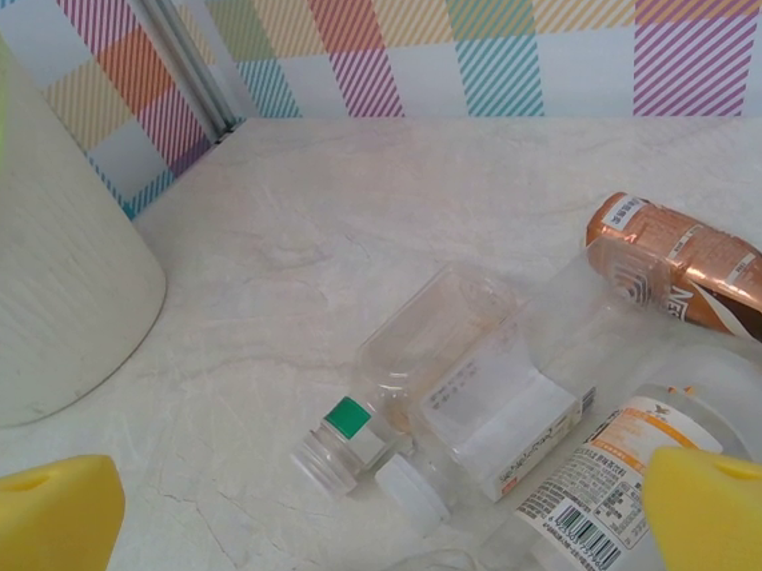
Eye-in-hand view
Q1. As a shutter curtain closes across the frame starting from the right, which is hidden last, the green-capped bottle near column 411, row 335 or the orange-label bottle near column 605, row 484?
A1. the green-capped bottle

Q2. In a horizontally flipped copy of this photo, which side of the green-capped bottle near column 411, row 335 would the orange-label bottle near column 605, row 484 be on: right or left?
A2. left

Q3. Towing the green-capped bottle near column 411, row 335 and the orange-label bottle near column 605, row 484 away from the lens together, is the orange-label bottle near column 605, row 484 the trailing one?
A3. yes

